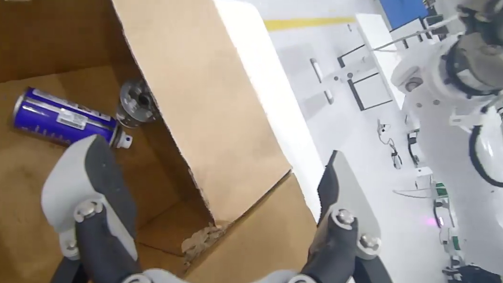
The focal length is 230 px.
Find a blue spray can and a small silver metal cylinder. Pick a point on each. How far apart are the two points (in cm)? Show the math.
Blue spray can: at (62, 119), depth ≈ 22.5 cm
Small silver metal cylinder: at (137, 109), depth ≈ 26.5 cm
Gap across the image ≈ 6.5 cm
Depth gap = 26.5 - 22.5 = 4.0 cm
Distance = sqrt(gap across the image^2 + depth gap^2) = sqrt(6.5^2 + 4.0^2) = 7.6 cm
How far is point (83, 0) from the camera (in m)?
0.18
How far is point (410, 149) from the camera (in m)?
3.40
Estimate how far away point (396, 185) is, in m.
2.77
